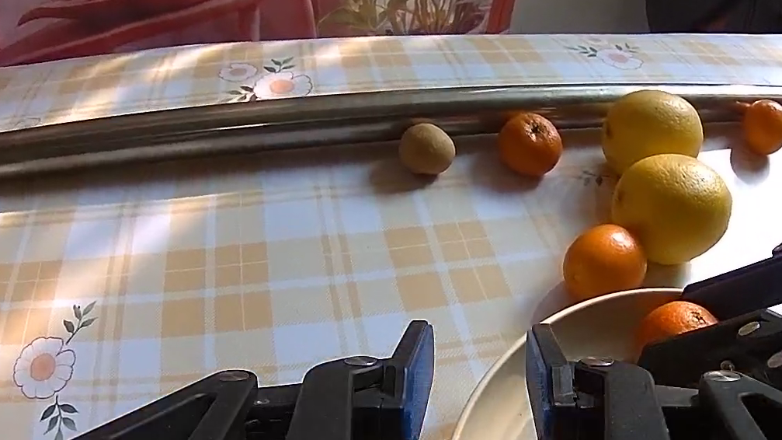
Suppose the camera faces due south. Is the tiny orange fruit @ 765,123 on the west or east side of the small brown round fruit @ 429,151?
West.
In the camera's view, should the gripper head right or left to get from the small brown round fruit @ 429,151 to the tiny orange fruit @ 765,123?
Right.
